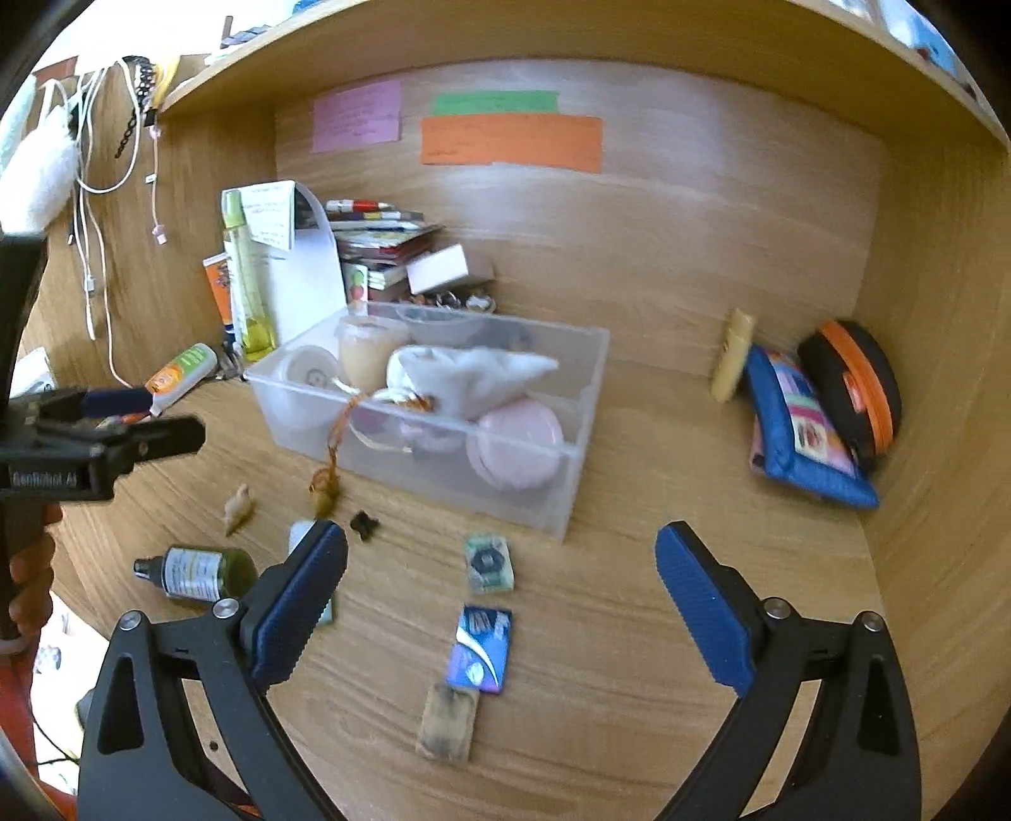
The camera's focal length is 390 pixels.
> If a tracker's offset is estimated x minus true x (rightward positive), and it put the estimate on the blue pouch when the truth was the dark green spray bottle located at 196,573, is the offset negative or positive?
Positive.
> Once the image is turned upside down by a half-turn rotation, is the yellow tube on the left or right of the brown square?
Left.
> Numbering them 1 and 2 from the left in this photo, which gets number 1, the dark green spray bottle located at 196,573 or the blue pouch?
The dark green spray bottle.
> If a printed copy of the photo were rotated by 180 degrees once, where would the yellow tube be, right or left?
Left.
> Would the shell get closer to the centre if the camera's view shifted right?
No.
> Stretching a string straight from the camera to each, which of the dark green spray bottle located at 196,573 or the yellow tube needs less string?
The dark green spray bottle.
